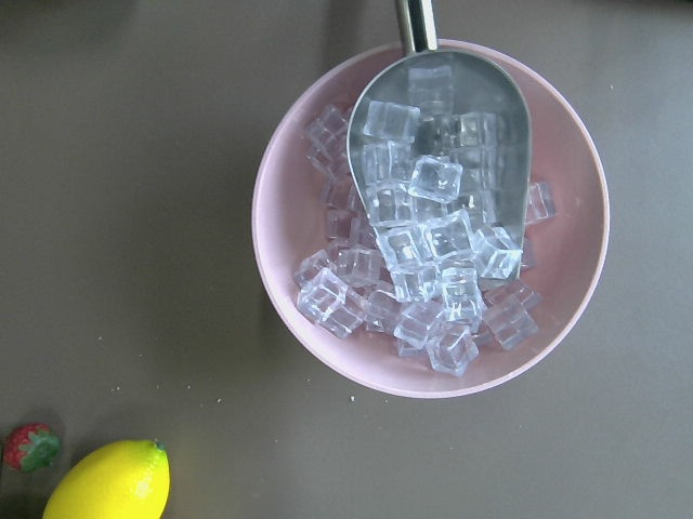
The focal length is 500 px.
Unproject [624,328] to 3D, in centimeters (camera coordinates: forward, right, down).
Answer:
(38.4, 21.2, 5.4)

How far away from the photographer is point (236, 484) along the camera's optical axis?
372mm

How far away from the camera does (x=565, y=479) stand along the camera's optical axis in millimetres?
384

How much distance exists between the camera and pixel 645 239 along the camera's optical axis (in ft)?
1.258

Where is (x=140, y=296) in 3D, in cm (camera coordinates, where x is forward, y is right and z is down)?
(36.6, -15.2, 2.9)

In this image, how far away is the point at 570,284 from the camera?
297 millimetres

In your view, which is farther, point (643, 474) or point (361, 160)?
point (643, 474)

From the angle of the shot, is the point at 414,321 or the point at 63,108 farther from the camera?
the point at 63,108

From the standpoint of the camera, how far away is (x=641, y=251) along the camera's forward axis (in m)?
0.384

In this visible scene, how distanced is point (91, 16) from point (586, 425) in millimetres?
478

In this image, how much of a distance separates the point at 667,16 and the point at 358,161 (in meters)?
0.289

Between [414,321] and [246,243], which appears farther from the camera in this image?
[246,243]

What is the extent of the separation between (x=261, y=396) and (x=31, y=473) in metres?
0.176

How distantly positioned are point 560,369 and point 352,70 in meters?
0.269

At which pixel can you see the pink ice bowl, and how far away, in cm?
[562, 162], 30.4 cm

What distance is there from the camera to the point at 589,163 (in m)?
0.284

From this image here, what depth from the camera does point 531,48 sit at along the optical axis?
1.235ft

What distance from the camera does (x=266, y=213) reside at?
28.3 centimetres
